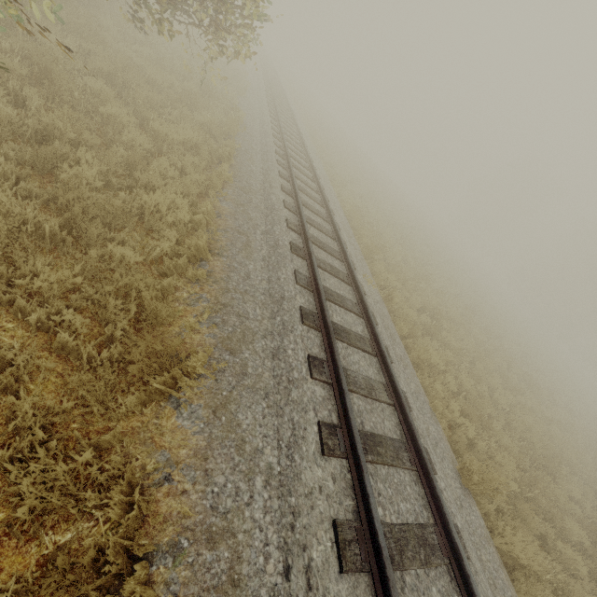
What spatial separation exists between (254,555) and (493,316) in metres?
26.5

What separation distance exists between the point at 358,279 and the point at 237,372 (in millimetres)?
5463

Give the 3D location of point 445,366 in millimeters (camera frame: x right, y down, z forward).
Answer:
(4503, 2073, 9148)

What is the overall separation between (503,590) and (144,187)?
29.1ft

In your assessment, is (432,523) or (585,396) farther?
(585,396)

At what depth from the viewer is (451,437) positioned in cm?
752

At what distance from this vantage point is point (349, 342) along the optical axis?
5.77 meters

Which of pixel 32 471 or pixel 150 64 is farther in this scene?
pixel 150 64

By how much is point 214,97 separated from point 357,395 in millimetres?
12094

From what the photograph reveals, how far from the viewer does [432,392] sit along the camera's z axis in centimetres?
793

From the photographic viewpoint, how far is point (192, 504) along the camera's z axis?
2.70 meters

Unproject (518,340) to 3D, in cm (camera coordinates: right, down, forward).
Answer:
(1663, 314, 2259)

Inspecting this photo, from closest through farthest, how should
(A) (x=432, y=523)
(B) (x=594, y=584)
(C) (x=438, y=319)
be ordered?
1. (A) (x=432, y=523)
2. (B) (x=594, y=584)
3. (C) (x=438, y=319)

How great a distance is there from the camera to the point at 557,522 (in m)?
7.32

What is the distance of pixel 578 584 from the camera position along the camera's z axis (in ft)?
19.5

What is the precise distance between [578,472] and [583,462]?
239cm

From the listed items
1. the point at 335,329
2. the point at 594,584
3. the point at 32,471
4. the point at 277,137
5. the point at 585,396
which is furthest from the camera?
the point at 585,396

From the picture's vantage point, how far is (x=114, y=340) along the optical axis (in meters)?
3.52

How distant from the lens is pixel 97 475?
2.58 m

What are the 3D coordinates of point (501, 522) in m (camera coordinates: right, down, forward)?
(3.99, 4.41, 5.86)

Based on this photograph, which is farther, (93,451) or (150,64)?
(150,64)

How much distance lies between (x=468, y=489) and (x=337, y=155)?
79.3 feet

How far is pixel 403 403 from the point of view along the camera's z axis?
5.29 metres
